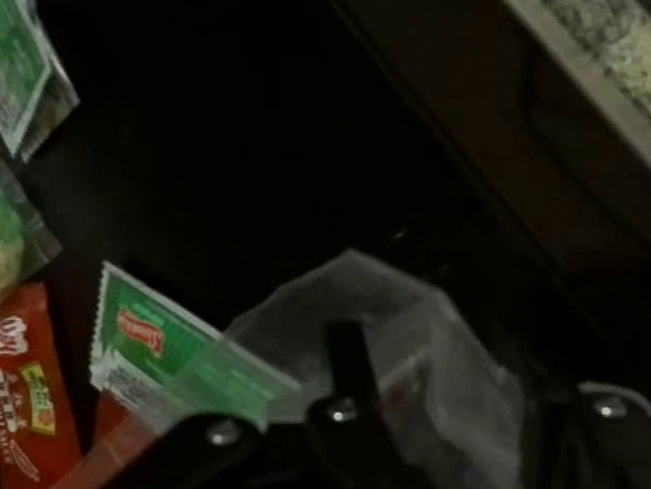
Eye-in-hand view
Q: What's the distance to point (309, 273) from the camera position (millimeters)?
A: 218 millimeters
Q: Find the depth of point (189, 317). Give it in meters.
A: 0.242 meters
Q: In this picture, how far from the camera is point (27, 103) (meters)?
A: 0.259 meters
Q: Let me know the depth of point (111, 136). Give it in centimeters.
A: 24.8 centimeters
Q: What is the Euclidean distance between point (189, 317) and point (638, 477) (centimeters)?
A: 16.0 centimeters
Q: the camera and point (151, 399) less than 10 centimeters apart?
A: no
